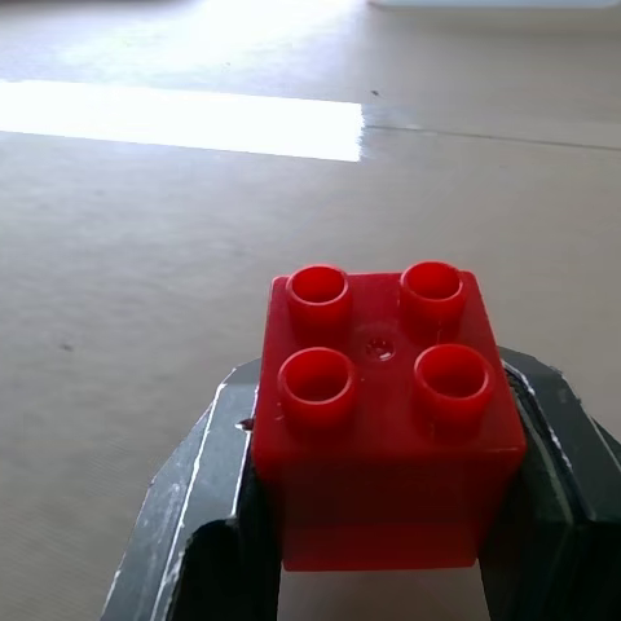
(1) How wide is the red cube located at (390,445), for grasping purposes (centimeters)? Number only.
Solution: 3.2
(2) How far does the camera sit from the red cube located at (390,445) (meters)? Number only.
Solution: 0.061
